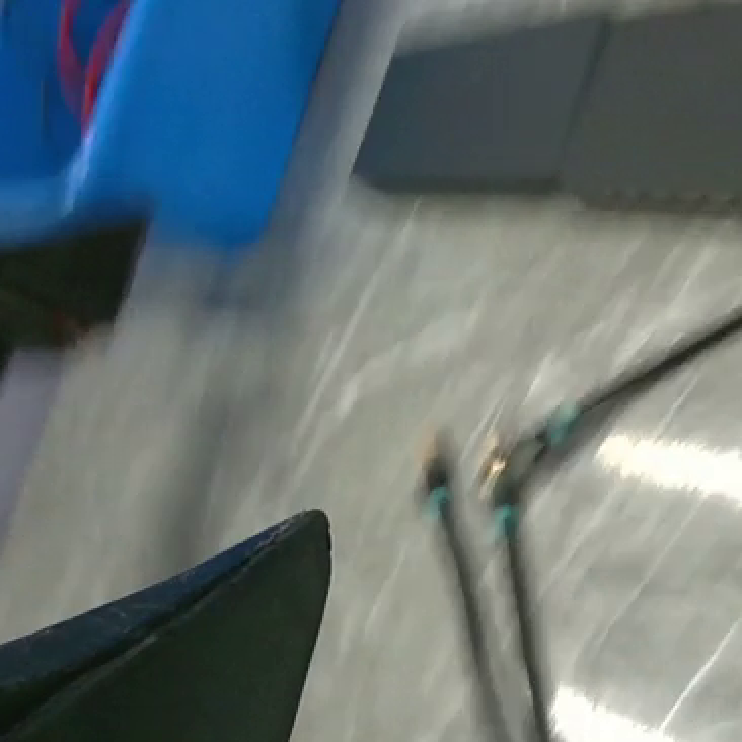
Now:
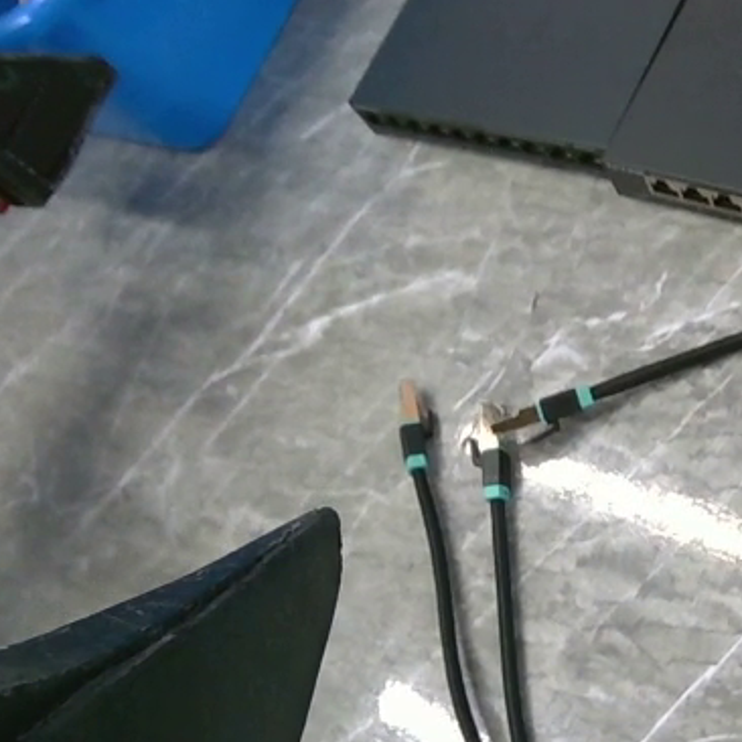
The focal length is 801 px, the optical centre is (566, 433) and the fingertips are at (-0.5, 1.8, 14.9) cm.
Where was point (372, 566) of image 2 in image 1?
[416, 599]
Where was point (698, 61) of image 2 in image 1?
[628, 84]
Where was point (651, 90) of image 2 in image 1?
[589, 116]
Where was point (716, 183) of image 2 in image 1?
[664, 184]
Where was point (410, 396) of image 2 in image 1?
[431, 437]
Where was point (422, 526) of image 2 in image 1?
[450, 559]
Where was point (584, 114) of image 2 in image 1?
[535, 148]
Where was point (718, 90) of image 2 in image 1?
[649, 104]
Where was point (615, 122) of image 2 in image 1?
[561, 149]
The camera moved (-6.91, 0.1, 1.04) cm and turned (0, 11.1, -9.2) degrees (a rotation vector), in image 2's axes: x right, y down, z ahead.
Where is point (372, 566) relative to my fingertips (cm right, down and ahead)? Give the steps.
Same point in image 1: (416, 599)
Lens distortion: small
Without the rotation = (416, 599) rotated by (0, -11.1, 9.2) degrees = (221, 568)
Disparity in x = 221 - 372 = -151 px
Pixels from centre = 221 - 566 = -345 px
Depth = (focal length * move right - pixels from centre * move ahead) / disparity = (801 * (-6.91) - (-345) * 1.04) / (-151) = (-5534.91 - (-358.8)) / (-151) = -5176.11 / (-151) = 34.3 cm
Right of the camera = (x - centre x) * depth / focal length = (372 - 566) * 34.3 / 801 = -8.3 cm
Down from the camera = (y - centre y) * depth / focal length = (566 - 433) * 34.3 / 801 = 5.7 cm
From the fingertips = (right, down, depth) - fingertips = (-8.3, 5.7, 34.3) - (-0.5, 1.8, 14.9) = (-7.8, 3.9, 19.4) cm
Is that point where the fingertips would close? no
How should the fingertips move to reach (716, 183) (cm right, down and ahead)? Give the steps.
Same point in image 1: (664, 184)
Lens distortion: small
Without the rotation = (664, 184) rotated by (0, -11.1, 9.2) degrees = (547, 193)
Disparity in x = 547 - 716 = -169 px
Pixels from centre = 547 - 566 = -19 px
Depth = (focal length * move right - pixels from centre * move ahead) / disparity = (801 * (-6.91) - (-19) * 1.04) / (-169) = (-5534.91 - (-19.76)) / (-169) = -5515.15 / (-169) = 32.6 cm
Right of the camera = (x - centre x) * depth / focal length = (716 - 566) * 32.6 / 801 = 6.1 cm
Down from the camera = (y - centre y) * depth / focal length = (183 - 433) * 32.6 / 801 = -10.2 cm
From the fingertips = (right, down, depth) - fingertips = (6.1, -10.2, 32.6) - (-0.5, 1.8, 14.9) = (6.6, -12.0, 17.7) cm
Is that point where the fingertips would close? no
